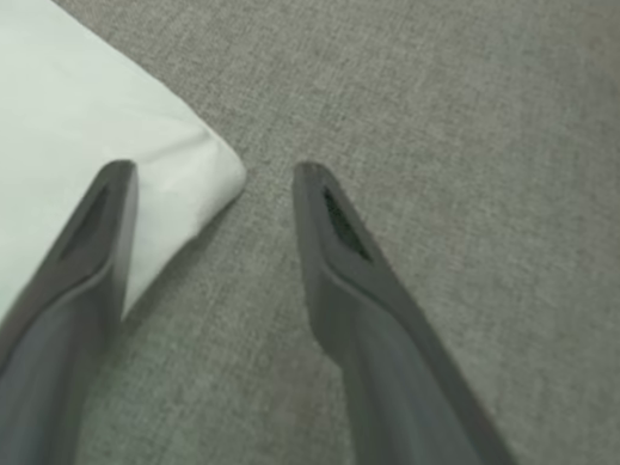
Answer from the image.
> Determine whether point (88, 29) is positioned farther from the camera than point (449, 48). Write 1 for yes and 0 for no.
0
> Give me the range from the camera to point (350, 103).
About 15.0 cm.
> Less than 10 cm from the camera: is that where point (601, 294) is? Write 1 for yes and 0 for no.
0
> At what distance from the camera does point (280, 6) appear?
About 16.1 cm.
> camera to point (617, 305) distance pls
About 14.6 cm.
